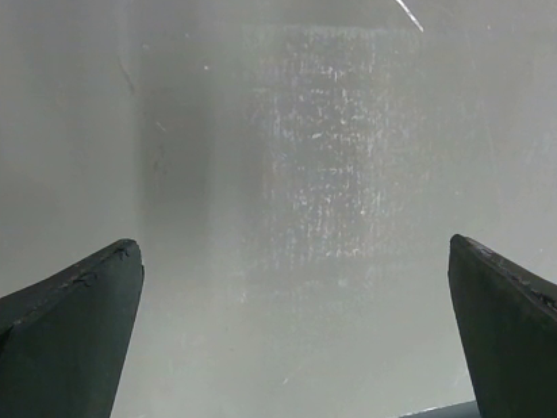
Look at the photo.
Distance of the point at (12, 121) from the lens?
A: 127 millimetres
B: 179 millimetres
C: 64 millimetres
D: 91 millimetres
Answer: B
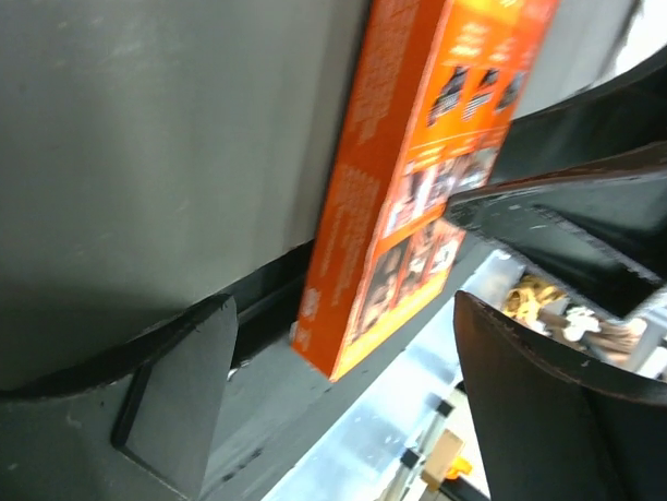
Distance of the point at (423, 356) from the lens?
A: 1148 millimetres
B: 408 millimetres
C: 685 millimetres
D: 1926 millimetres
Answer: B
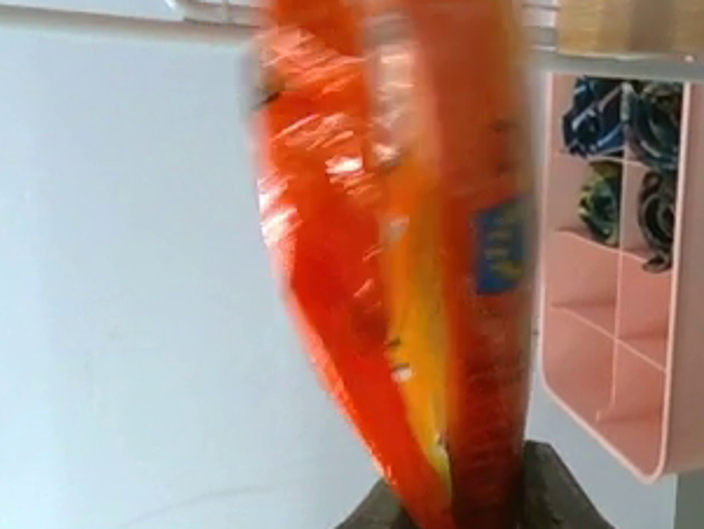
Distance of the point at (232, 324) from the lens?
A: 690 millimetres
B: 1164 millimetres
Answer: A
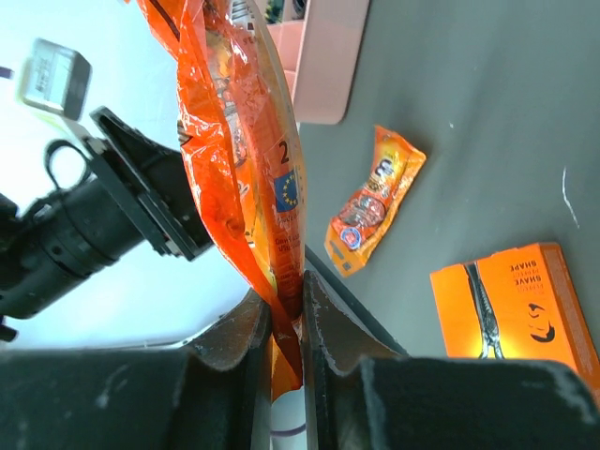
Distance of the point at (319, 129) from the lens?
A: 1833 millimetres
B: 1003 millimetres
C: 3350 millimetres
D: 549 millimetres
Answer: D
